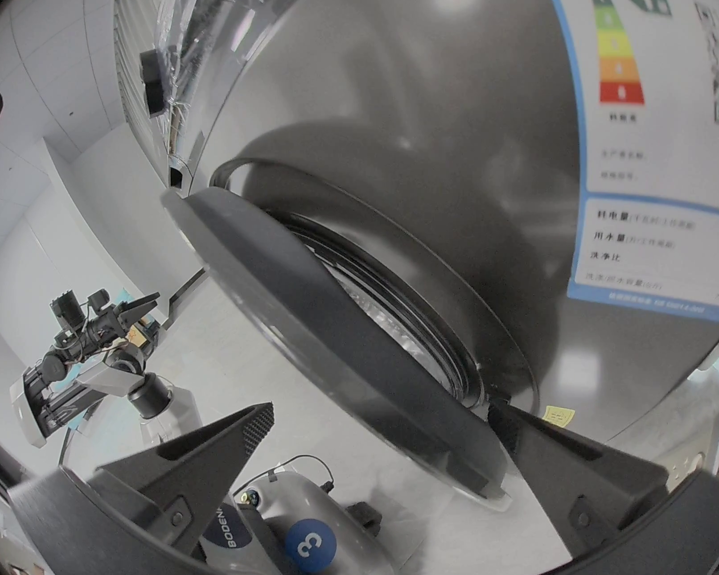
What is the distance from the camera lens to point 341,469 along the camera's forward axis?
1.878ft

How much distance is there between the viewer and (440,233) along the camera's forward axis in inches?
2.80

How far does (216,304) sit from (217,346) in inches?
26.68

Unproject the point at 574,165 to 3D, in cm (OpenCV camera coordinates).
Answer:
(4.4, -2.6, 3.3)

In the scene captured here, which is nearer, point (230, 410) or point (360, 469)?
point (360, 469)

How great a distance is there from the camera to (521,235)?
0.173 feet

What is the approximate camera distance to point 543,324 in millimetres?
67

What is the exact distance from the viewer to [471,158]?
4.8 cm

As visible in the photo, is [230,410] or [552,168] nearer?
[552,168]

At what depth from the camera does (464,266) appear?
7.5 centimetres

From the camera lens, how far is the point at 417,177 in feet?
0.202

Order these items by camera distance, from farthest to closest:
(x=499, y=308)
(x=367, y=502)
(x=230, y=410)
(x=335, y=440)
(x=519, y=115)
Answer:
(x=230, y=410) → (x=335, y=440) → (x=367, y=502) → (x=499, y=308) → (x=519, y=115)

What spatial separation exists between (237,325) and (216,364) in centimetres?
31.1

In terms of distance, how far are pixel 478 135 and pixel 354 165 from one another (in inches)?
1.63

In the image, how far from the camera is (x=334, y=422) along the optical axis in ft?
2.307

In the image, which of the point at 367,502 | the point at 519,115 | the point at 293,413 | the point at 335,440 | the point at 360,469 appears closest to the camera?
the point at 519,115

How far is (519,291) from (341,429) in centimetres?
76.7

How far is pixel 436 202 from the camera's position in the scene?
64 mm

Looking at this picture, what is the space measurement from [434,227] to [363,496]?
0.714 meters

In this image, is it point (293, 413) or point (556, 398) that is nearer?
point (556, 398)

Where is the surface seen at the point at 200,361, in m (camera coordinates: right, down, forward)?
(-1.095, 0.501, 1.391)

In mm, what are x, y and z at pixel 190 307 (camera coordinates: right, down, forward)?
(-1833, 216, 2216)

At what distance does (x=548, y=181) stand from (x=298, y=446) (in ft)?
2.923
